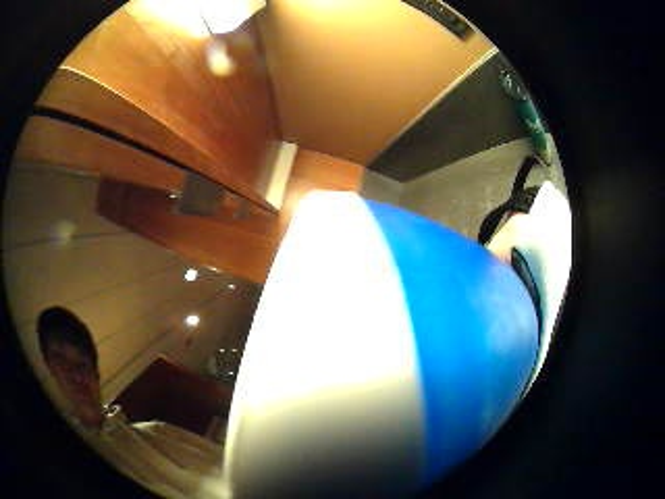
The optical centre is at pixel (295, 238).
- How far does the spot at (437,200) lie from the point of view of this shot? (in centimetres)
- 38.6 cm or so.
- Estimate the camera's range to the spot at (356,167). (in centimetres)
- 56.0 cm, roughly.
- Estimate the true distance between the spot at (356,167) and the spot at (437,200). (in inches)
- It comes to 12.2 in.
